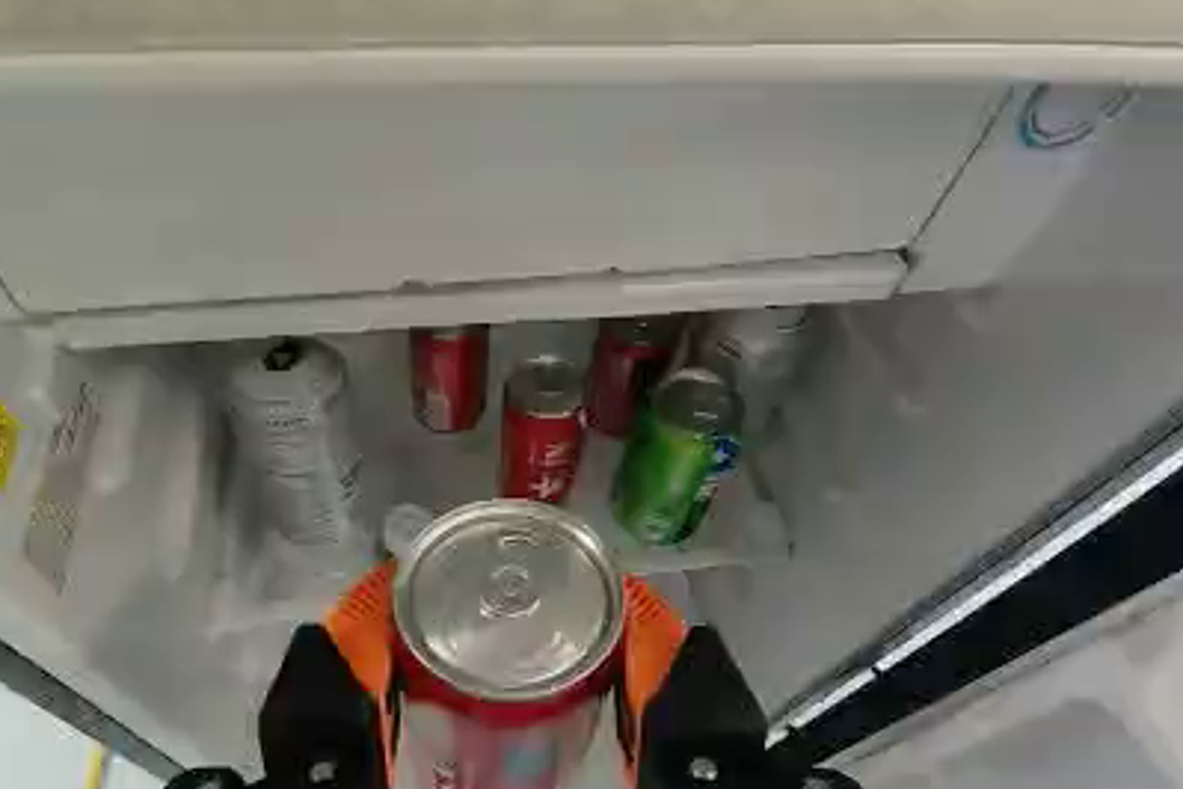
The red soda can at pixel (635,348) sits 19 inches from the camera.
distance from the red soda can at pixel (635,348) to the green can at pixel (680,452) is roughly 4 inches
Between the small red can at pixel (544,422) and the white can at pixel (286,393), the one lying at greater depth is the small red can.
